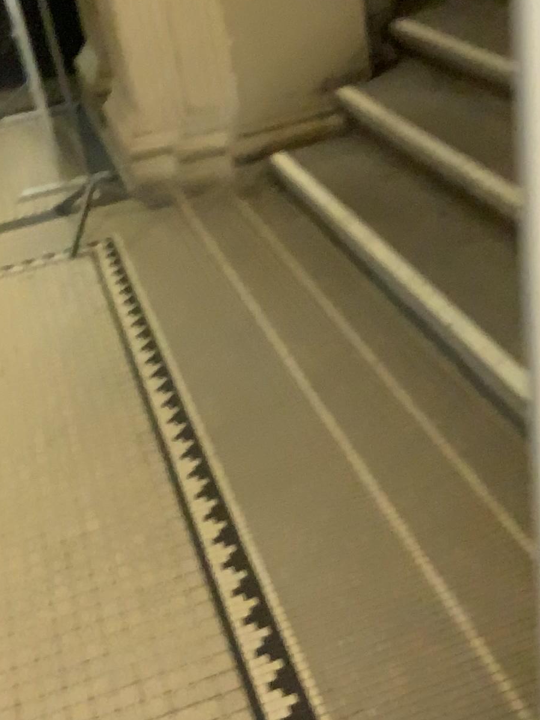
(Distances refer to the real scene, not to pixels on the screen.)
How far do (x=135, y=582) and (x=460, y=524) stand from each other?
674 millimetres

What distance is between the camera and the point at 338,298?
2.89 metres

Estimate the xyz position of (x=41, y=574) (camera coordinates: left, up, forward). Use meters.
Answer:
(0.49, -0.45, 2.09)

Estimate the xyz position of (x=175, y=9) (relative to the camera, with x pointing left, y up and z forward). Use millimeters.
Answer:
(350, 1309, 3528)

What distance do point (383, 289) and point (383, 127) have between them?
2.62 ft

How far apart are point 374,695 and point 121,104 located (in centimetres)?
271

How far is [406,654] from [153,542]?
62cm

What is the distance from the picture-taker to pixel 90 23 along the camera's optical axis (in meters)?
3.73

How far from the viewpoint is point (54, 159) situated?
13.7 ft

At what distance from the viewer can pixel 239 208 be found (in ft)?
11.8

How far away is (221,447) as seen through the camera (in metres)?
2.36

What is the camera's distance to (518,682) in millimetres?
1674

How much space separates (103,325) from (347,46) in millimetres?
1476

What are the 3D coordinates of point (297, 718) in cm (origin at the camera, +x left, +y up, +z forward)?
(-5, -60, 170)

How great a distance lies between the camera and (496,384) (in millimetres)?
2216

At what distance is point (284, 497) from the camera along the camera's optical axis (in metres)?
2.18

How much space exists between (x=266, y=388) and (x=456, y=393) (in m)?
0.48

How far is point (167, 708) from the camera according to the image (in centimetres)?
175
